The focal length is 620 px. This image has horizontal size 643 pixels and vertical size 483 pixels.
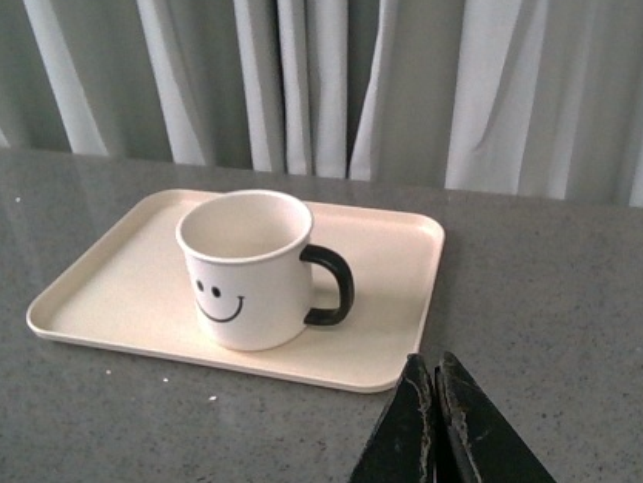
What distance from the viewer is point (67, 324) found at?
0.498 metres

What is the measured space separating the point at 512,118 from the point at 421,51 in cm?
10.9

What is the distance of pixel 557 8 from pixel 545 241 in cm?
20.7

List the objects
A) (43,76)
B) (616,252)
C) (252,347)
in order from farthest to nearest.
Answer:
(43,76) > (616,252) > (252,347)

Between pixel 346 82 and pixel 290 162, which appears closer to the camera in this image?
pixel 346 82

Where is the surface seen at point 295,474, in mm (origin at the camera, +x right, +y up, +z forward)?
(-15, -138, 369)

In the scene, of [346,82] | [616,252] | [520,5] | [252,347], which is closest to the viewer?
[252,347]

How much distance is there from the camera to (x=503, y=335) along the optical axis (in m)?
0.455

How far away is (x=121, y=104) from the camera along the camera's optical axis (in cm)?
75.0

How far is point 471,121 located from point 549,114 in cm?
7.5

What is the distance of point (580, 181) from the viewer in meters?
0.609

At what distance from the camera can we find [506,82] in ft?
1.797

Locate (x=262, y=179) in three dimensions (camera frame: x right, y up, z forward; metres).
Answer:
(-0.064, 0.069, 0.699)

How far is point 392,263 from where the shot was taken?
1.769 ft

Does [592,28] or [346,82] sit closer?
[592,28]

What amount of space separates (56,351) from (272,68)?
34.0 cm

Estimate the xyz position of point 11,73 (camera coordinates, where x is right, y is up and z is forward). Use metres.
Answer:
(-0.373, 0.204, 0.777)

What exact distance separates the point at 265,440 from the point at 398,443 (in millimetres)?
334

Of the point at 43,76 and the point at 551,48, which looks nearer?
the point at 551,48

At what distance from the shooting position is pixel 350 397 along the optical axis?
41.7cm

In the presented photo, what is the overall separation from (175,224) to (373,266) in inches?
8.26

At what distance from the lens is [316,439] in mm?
389

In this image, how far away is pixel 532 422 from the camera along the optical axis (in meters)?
0.386
